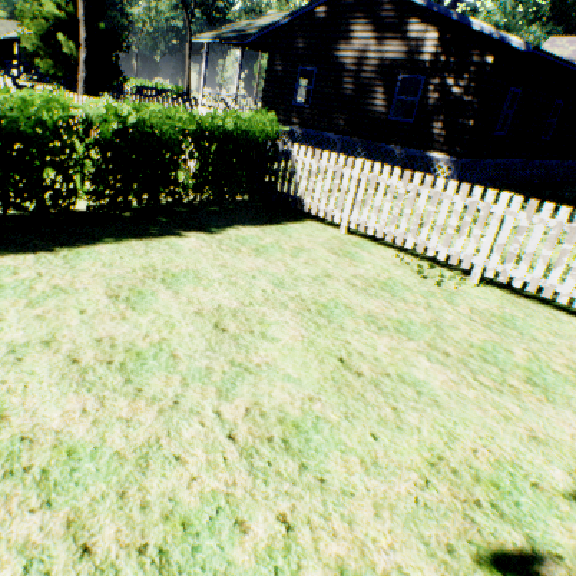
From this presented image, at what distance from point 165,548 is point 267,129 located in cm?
812

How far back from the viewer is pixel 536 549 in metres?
2.99

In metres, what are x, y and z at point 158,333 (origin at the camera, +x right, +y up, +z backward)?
(-1.29, -0.44, -4.36)

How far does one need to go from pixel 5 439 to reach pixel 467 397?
381 centimetres

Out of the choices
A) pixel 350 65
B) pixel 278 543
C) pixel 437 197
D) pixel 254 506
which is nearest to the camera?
pixel 278 543

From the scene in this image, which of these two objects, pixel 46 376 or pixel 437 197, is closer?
pixel 46 376

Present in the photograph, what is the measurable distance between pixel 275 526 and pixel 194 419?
1.00 m

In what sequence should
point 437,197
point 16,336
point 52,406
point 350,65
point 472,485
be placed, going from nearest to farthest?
point 52,406 → point 472,485 → point 16,336 → point 437,197 → point 350,65

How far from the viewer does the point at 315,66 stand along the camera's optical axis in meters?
20.0

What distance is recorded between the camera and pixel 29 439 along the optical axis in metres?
2.81

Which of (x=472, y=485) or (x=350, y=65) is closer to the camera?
(x=472, y=485)

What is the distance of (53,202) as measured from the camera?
21.8 feet

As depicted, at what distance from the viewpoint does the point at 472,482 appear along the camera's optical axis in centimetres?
341

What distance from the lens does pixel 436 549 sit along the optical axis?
9.21ft

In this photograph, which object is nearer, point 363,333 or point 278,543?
point 278,543

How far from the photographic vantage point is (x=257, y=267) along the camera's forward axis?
6.55m

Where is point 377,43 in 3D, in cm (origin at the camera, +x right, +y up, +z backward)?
(324, 929, -1808)

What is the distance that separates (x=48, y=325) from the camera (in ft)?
13.4

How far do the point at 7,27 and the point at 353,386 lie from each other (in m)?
68.8

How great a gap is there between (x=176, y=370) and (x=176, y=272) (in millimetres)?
2218

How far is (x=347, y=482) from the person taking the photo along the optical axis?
3.13 metres

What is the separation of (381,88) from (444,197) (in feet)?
40.4

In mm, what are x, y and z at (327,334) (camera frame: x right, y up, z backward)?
(384, -497, -5041)
